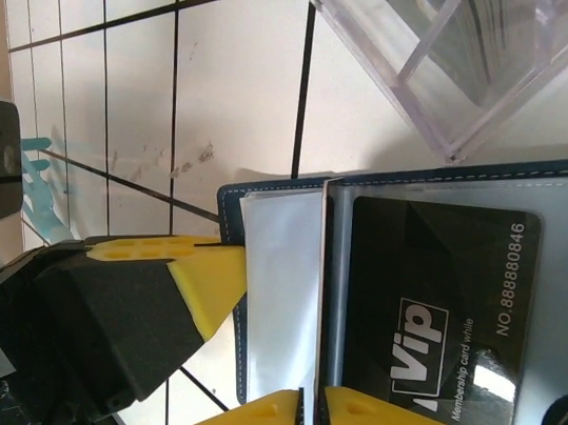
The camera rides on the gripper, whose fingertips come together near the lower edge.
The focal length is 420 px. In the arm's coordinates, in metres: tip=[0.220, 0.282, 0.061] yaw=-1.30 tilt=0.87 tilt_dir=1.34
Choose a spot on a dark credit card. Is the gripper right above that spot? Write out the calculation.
Dark credit card: pixel (443, 274)
Where the gripper would land: (411, 365)
Offset right in the image: about 0.010 m
Offset up in the image: about 0.027 m
Image right, in the arm's axes = (cos(yaw), sin(yaw)) = (cos(-1.30), sin(-1.30)) = (0.267, -0.964)
Image up, in the arm's axes = (-sin(yaw), cos(yaw)) = (0.964, 0.267)
Move = offset right * image right + offset up * image up = 0.010 * (0.267, -0.964) + 0.027 * (0.964, 0.267) = (0.029, -0.002) m
New position = tip + move = (0.220, 0.282) + (0.029, -0.002) = (0.249, 0.280) m
Length of the move = sqrt(0.029^2 + (-0.002)^2) = 0.029 m
Lined up (within 0.02 m)? 0.029 >= 0.02, so no
